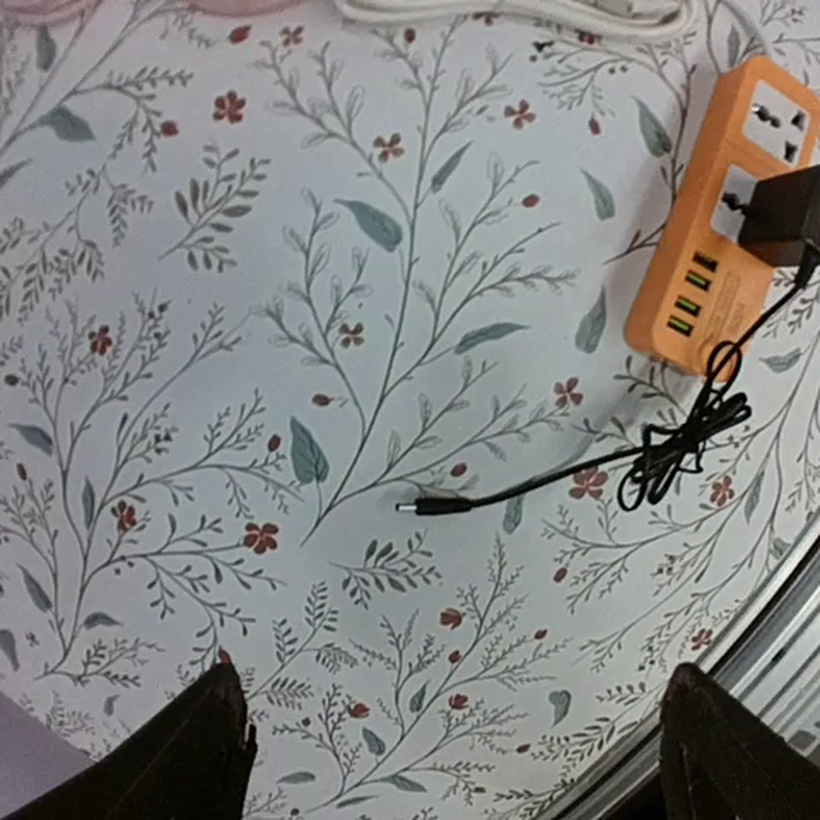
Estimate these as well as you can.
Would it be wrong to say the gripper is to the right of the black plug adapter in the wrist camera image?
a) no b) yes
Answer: b) yes
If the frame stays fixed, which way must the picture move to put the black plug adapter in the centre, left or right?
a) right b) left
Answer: b) left
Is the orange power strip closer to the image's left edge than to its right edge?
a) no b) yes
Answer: a) no
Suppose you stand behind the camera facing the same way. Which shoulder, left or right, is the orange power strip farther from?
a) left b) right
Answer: a) left
